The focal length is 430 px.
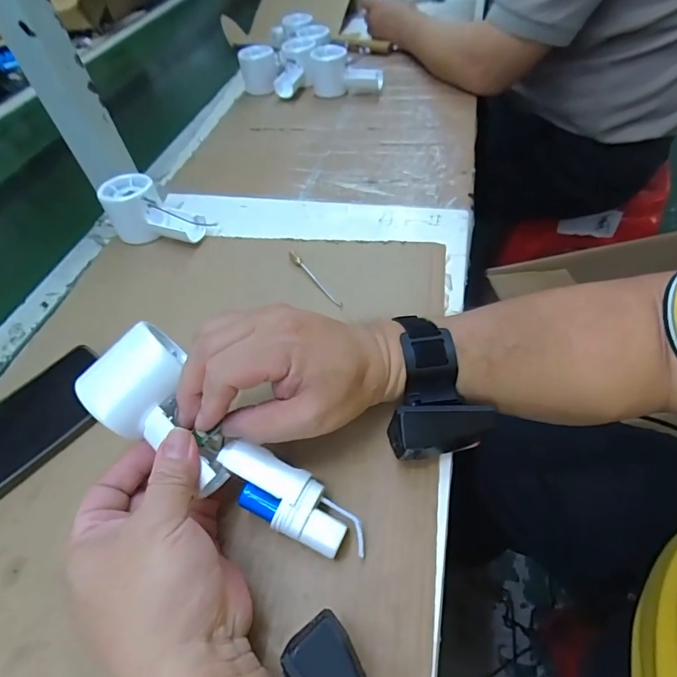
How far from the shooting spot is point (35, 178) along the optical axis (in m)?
0.89

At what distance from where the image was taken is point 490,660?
807 millimetres

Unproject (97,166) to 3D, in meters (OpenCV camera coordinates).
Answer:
(-0.281, -0.200, 0.499)

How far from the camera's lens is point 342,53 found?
67.7cm

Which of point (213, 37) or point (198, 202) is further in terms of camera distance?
point (213, 37)

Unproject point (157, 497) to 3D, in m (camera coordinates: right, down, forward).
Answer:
(-0.093, 0.082, 0.221)

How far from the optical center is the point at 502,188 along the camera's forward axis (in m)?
0.81

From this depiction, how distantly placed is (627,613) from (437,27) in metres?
0.79

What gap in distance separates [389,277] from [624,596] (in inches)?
14.10

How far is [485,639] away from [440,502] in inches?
29.97

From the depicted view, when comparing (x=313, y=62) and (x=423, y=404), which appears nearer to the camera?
(x=423, y=404)

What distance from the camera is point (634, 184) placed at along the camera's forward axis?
0.79 meters

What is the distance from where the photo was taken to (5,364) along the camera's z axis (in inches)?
15.72

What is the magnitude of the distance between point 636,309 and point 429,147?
1.206 feet

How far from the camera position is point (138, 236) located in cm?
48.4

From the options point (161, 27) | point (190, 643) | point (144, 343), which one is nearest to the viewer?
point (190, 643)

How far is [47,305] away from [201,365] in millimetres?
302

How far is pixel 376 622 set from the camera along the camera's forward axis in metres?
0.24

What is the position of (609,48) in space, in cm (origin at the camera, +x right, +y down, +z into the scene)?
(38.3, -40.9, 60.6)

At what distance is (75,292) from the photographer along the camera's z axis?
0.46 m

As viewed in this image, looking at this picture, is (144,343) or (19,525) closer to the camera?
(144,343)

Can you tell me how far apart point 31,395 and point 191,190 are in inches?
12.30

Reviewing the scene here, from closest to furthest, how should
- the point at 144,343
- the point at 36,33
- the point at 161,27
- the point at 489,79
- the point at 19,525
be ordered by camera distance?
the point at 144,343, the point at 19,525, the point at 36,33, the point at 489,79, the point at 161,27
